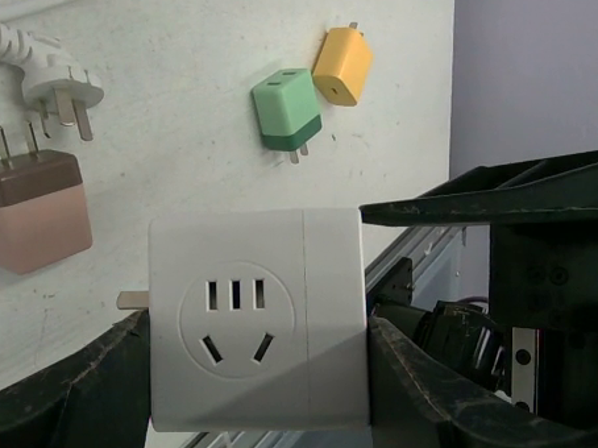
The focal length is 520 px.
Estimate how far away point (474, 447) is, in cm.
6.3
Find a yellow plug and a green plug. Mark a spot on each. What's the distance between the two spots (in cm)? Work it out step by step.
Yellow plug: pixel (340, 63), depth ≈ 38.1 cm
Green plug: pixel (287, 110), depth ≈ 34.1 cm
Difference in the image plane ≈ 6.1 cm
Depth difference = 38.1 - 34.1 = 4.0 cm
Total distance = √(difference in the image plane² + depth difference²) = √(6.1² + 4.0²) = 7.3 cm
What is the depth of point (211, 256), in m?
0.140
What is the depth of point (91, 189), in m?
0.265
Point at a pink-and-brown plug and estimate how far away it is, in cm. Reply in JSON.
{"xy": [27, 211], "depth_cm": 21.3}
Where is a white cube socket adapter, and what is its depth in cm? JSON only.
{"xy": [258, 332], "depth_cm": 13.6}
